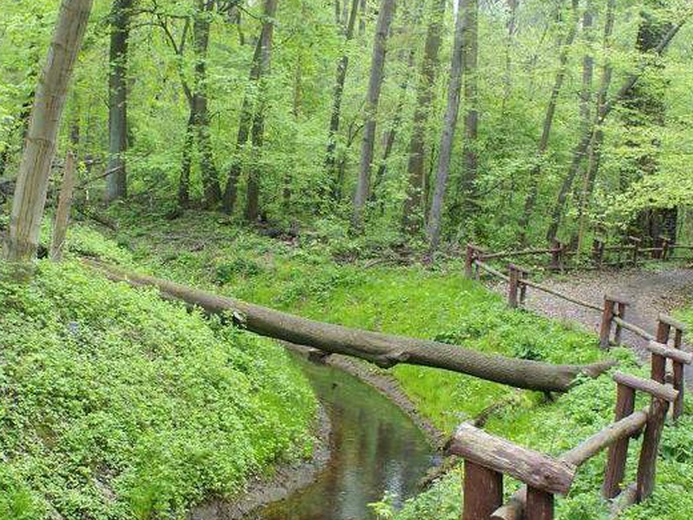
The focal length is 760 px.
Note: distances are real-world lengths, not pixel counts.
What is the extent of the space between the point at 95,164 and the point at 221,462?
20.5m

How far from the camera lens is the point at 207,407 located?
11.3 meters

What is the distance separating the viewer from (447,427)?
14.9 metres

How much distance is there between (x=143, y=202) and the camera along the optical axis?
2754 cm

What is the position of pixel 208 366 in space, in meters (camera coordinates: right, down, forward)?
(-2.29, 1.75, 12.37)

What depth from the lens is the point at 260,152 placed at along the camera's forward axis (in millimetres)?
24323

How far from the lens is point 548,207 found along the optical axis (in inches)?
1234

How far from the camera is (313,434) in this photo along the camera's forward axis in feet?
44.6

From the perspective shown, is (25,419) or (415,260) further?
(415,260)

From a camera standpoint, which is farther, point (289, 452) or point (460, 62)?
point (460, 62)

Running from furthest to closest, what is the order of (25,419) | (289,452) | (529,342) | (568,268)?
(568,268)
(529,342)
(289,452)
(25,419)

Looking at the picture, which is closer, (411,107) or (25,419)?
(25,419)

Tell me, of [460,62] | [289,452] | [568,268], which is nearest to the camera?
[289,452]

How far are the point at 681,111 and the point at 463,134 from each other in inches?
283

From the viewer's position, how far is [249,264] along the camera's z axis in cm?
2231

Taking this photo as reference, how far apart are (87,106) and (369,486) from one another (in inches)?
807

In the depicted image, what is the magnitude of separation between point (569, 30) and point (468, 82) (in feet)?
11.8

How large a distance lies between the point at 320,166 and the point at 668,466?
18.4 meters

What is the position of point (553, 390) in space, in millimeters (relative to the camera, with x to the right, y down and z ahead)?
(3518, 2252, 13565)

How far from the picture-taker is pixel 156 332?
12199 mm

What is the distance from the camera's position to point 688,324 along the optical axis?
18806 millimetres

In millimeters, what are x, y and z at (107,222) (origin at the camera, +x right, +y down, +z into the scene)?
(-8073, -1283, 24977)

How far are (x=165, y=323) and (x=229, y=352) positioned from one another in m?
1.35
